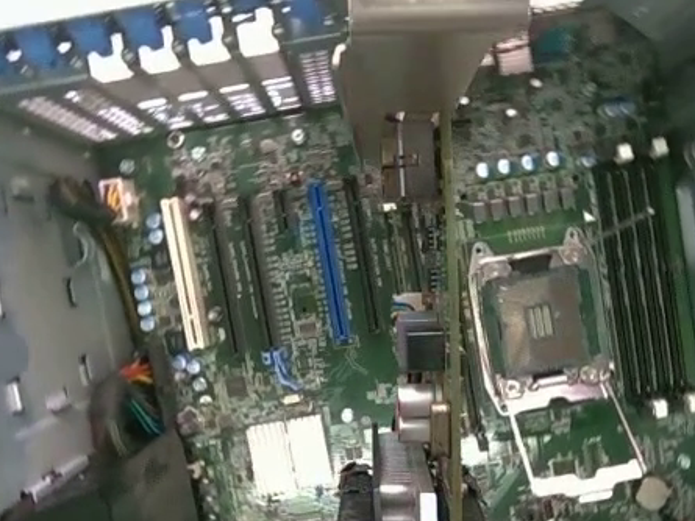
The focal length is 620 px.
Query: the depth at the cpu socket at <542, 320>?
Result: 35.4 cm.
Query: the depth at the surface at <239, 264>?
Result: 36.1 cm.
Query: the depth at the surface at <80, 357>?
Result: 30.5 cm.
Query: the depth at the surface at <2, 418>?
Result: 23.4 cm.
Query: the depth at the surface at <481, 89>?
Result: 35.9 cm.
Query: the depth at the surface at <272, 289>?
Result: 36.0 cm.
